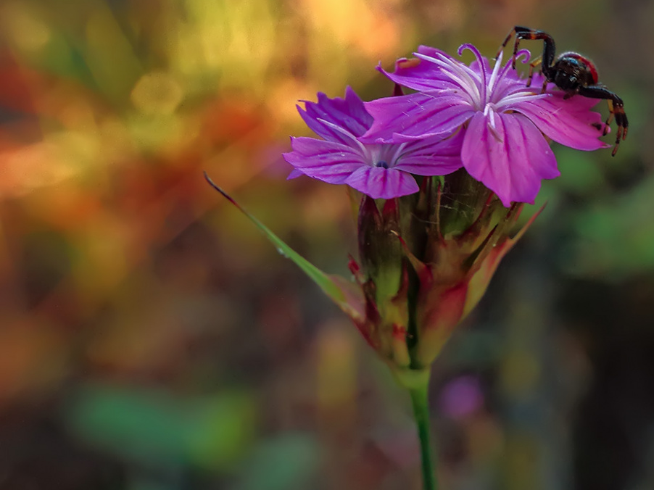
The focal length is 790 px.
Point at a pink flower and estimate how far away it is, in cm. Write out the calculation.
Position in the image: (486, 118)
Edges: (365, 104), (607, 146)
Span in pixels = √((607 − 365)² + (146 − 104)²) = 246 px
Physical span ≈ 2.0 cm
Depth = focal length × physical span / span in pixels = 790 × 2.0 / 246 = 6.4 cm
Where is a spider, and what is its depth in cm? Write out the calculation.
Position in the image: (570, 76)
Edges: (514, 28), (626, 124)
Span in pixels = √((626 − 514)² + (124 − 28)²) = 148 px
Physical span ≈ 1.3 cm
Depth = focal length × physical span / span in pixels = 790 × 1.3 / 148 = 6.9 cm
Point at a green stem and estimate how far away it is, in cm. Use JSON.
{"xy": [424, 437], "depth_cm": 6.9}
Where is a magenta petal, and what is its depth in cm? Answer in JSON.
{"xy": [417, 116], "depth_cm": 6.3}
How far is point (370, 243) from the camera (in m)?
0.068
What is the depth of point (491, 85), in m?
0.070
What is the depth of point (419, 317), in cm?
7.1
